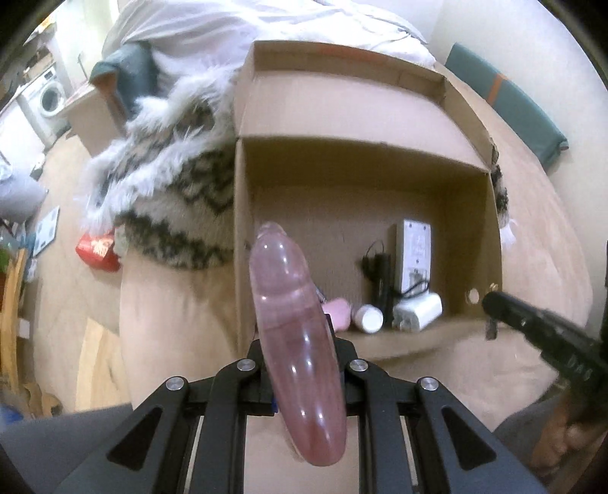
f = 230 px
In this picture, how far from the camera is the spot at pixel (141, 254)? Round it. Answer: Close to 28 cm.
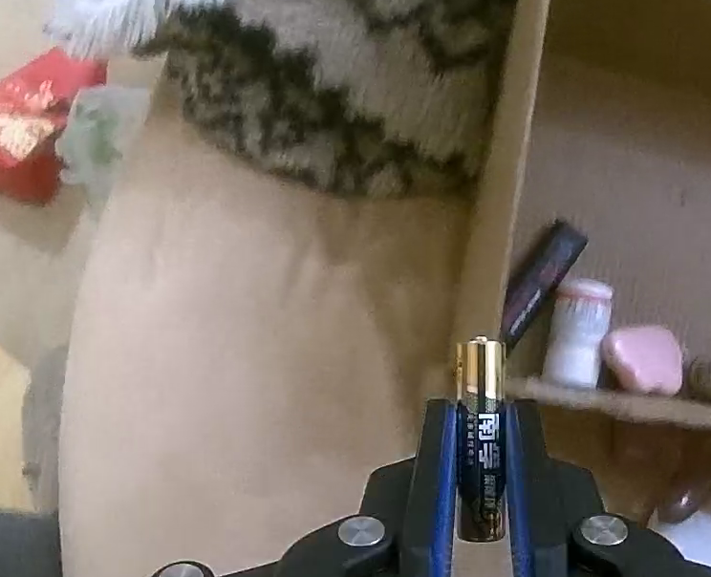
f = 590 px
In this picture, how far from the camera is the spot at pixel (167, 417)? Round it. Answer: Close to 26 cm.
